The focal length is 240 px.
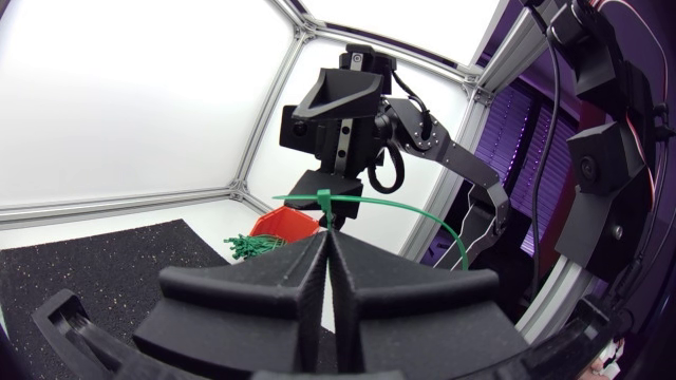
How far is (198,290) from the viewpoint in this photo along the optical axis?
0.037 meters

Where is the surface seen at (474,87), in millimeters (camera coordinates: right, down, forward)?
(482, -280, 646)

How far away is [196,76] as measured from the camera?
0.587 m

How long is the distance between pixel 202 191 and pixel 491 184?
0.869m

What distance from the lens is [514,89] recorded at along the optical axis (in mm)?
2022

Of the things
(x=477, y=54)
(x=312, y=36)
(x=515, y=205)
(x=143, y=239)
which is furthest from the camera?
(x=515, y=205)

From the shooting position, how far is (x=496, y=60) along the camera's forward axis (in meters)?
0.440

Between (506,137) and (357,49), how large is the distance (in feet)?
9.093

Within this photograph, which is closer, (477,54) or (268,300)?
(268,300)

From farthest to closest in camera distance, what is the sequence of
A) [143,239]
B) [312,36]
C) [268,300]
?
[312,36] > [143,239] > [268,300]

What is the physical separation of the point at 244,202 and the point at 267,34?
672 mm

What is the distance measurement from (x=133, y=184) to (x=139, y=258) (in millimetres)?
261

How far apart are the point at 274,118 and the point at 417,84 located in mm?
569

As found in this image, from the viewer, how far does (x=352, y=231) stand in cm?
84.6

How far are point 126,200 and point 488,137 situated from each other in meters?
2.918

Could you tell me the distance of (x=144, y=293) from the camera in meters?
0.306

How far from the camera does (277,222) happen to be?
2.470 ft

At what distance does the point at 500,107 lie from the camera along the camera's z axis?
2.117m

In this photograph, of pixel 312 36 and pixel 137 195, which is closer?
pixel 137 195

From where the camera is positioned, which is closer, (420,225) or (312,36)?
(420,225)

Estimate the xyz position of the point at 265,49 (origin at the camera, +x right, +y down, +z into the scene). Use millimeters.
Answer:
(-230, -455, 781)

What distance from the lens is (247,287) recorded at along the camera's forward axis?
39 mm

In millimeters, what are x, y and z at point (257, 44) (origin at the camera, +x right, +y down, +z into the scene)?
(-250, -450, 736)
